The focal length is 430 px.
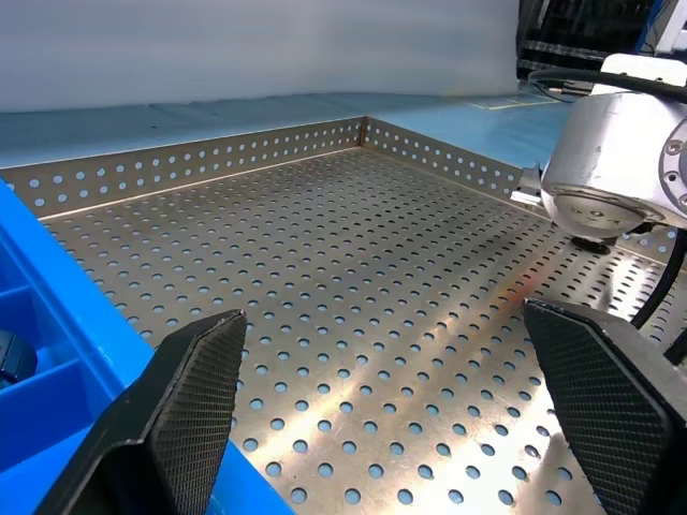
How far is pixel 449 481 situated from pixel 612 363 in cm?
12.8

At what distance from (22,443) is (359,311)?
17.1cm

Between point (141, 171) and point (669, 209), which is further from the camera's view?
point (141, 171)

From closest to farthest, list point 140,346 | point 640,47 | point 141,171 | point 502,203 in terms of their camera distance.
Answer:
point 140,346 → point 141,171 → point 502,203 → point 640,47

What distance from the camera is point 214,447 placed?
8.1 centimetres

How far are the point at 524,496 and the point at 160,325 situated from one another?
193mm

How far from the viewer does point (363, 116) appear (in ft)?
1.76

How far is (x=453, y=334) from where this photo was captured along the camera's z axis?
0.834 feet

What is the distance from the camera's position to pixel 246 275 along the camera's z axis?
0.28 metres

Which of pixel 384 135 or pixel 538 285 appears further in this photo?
pixel 384 135

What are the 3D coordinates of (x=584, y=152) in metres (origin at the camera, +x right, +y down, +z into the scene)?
(0.124, -0.055, 0.216)

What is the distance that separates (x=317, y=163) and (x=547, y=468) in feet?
1.23

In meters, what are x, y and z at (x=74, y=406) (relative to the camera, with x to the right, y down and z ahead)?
(-0.102, 0.055, 0.157)

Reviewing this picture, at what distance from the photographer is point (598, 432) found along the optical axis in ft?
0.25

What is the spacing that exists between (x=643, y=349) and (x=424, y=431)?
13.8 cm

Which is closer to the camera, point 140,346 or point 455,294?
point 140,346

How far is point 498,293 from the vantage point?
29.8cm

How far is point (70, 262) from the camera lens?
0.557 ft

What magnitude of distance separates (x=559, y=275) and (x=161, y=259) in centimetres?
29.8

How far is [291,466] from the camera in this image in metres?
0.17

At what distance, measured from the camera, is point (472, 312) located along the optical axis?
27.4cm

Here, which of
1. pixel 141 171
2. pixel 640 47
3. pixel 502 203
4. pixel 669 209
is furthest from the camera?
pixel 640 47

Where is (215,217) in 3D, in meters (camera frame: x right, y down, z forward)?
(-0.104, -0.034, 0.340)
